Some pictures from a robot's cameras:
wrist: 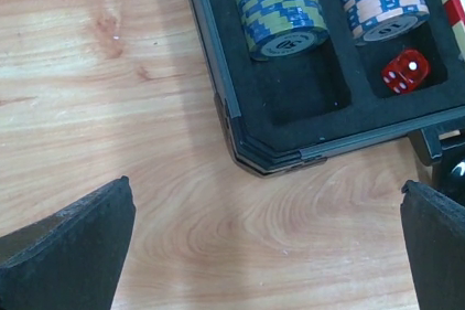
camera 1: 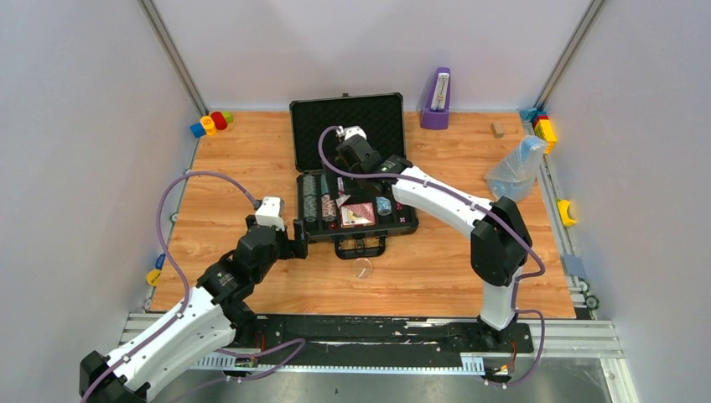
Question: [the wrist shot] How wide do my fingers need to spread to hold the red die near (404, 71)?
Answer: 2.4 cm

